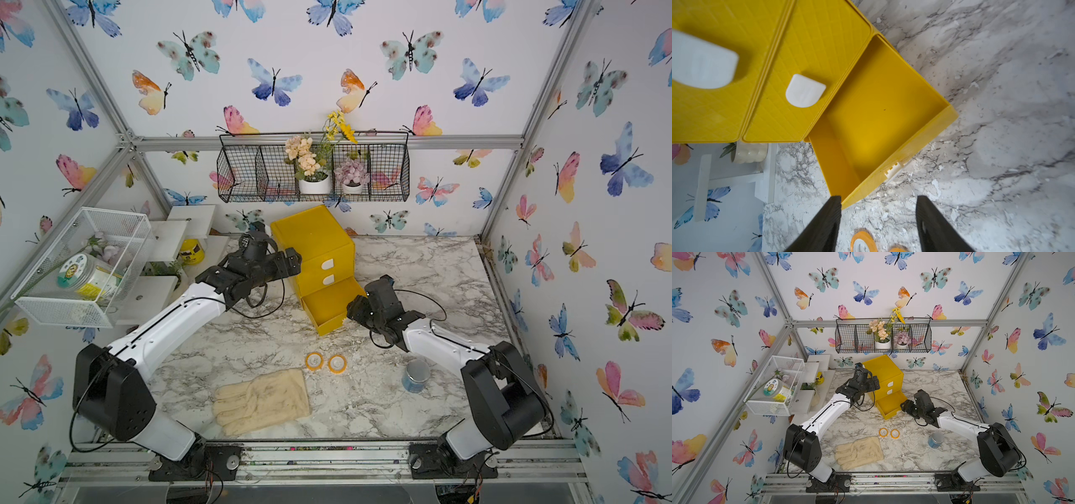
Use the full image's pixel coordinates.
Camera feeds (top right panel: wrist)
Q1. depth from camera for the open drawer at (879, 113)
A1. 22.6 cm.

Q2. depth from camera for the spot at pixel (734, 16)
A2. 9.2 cm.

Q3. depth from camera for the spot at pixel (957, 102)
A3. 16.6 cm.

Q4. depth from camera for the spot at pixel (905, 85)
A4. 20.3 cm.

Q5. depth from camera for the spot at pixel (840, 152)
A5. 26.0 cm.

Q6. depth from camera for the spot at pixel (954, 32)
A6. 17.5 cm.

